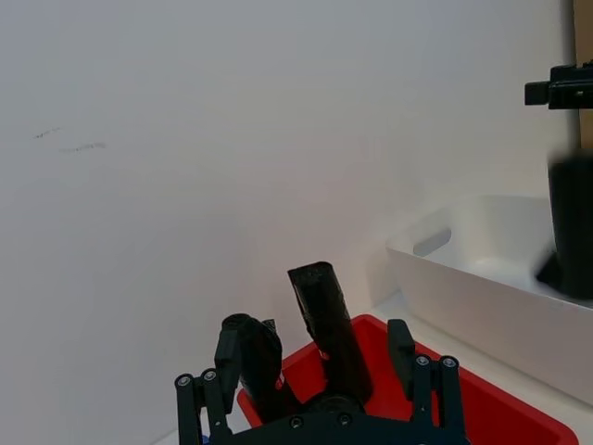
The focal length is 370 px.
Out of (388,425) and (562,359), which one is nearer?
(388,425)

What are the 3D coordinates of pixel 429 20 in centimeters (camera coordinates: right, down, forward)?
(20.2, -30.1, 55.5)

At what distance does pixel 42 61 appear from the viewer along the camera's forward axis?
352 millimetres

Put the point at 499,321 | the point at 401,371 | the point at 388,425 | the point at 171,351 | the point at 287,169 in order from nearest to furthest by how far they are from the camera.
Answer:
the point at 388,425, the point at 401,371, the point at 499,321, the point at 171,351, the point at 287,169

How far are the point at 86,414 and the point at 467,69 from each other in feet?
2.36

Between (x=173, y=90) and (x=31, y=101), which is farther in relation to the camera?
(x=173, y=90)

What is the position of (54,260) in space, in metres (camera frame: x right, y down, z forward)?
(-0.250, 0.045, 0.370)

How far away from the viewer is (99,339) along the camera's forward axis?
39.5 centimetres

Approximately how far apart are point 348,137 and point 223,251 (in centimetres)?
23.4

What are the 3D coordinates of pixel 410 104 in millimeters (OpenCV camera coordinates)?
(172, -173, 558)

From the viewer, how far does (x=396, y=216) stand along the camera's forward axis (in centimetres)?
56.8

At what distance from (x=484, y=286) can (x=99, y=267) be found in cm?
40.3

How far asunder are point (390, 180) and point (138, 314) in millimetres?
390

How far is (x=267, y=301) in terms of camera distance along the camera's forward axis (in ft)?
1.58

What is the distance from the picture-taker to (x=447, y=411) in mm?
133

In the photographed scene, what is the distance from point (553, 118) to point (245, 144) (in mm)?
650

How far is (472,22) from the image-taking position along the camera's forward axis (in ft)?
1.95

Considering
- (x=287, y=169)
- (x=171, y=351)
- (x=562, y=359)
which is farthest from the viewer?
(x=287, y=169)

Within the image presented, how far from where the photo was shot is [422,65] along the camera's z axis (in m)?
0.56

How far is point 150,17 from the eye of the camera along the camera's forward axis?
38.9 centimetres

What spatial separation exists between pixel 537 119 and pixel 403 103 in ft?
1.12

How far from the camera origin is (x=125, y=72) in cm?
38.5

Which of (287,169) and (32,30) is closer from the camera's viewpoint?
(32,30)
